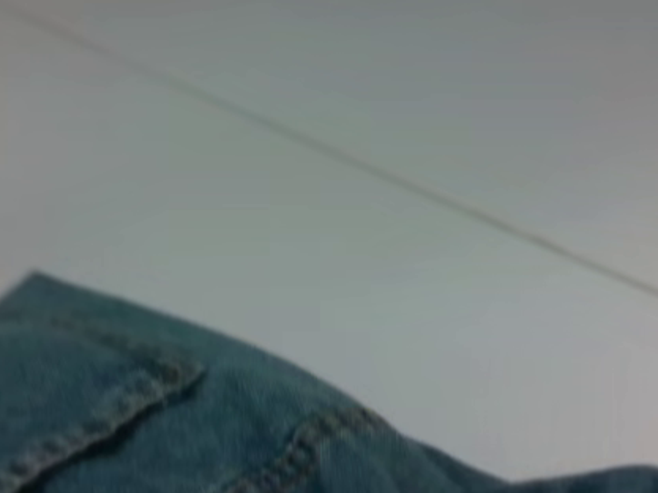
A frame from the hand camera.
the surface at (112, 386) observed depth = 0.273 metres.
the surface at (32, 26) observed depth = 0.653 metres.
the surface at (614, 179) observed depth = 0.501 metres.
